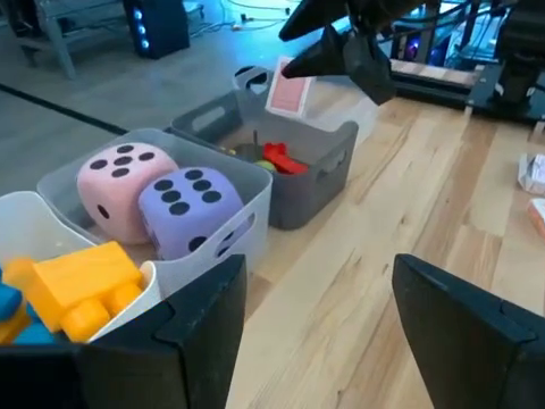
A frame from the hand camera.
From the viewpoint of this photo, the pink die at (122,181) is 34.7 centimetres away.
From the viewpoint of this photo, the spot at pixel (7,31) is 441.3 centimetres away.
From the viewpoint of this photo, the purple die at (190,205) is 31.1 centimetres away.
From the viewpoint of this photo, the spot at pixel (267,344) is 30.4 centimetres away.
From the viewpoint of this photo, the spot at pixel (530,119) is 54.7 centimetres away.
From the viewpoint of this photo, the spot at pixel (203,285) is 8.3 centimetres away.
